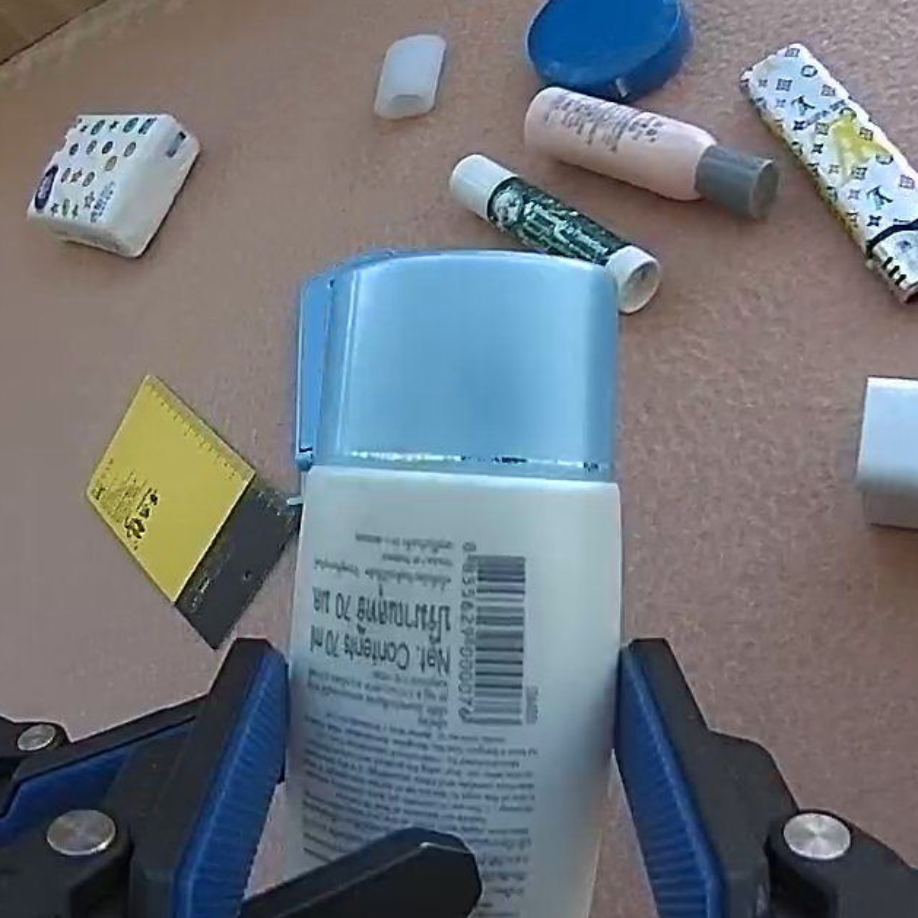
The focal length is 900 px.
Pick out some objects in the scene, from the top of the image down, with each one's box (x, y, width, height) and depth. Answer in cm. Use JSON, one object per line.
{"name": "pink bottle", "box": [524, 88, 254, 131], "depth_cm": 21.6}
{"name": "yellow sticky note pad", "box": [86, 375, 169, 229], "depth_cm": 28.9}

